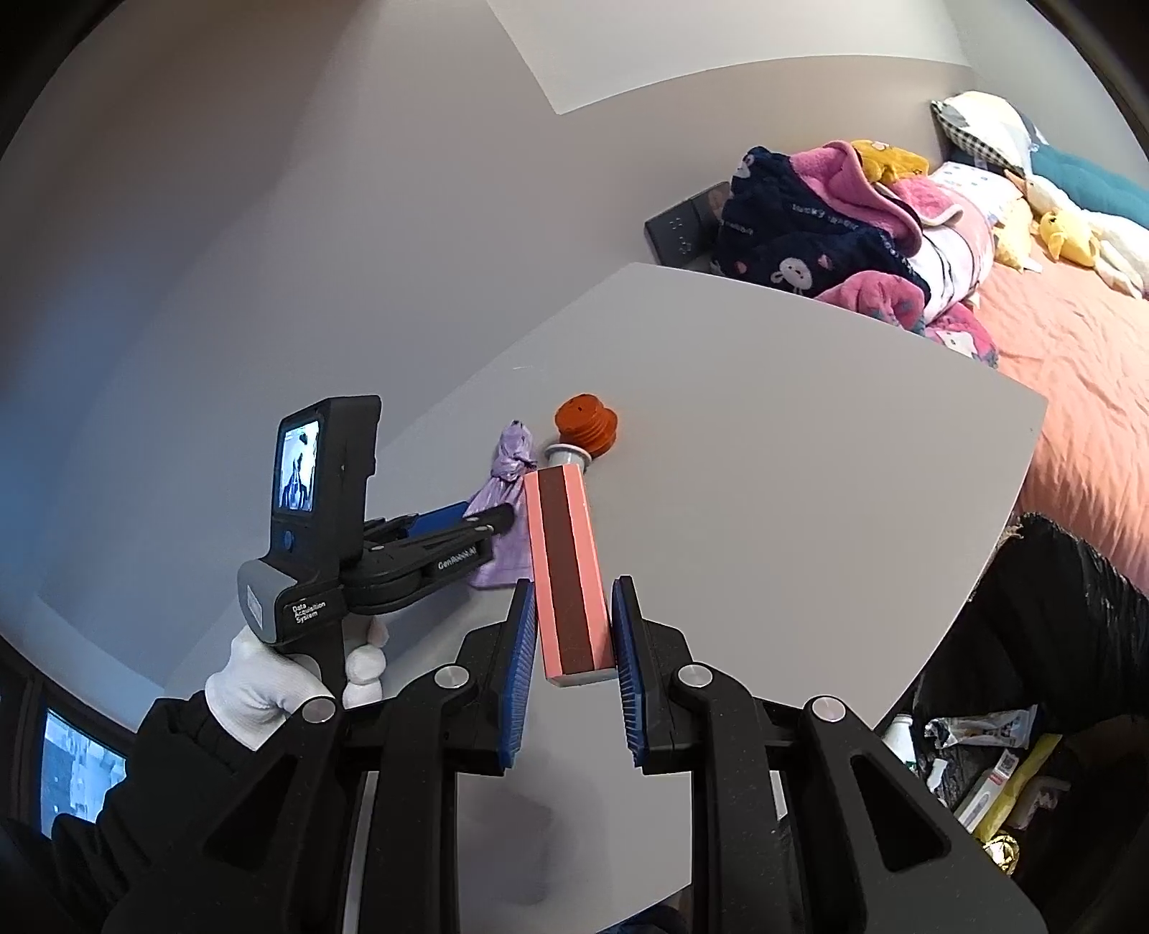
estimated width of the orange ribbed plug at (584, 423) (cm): 5
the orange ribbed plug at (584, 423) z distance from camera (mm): 298
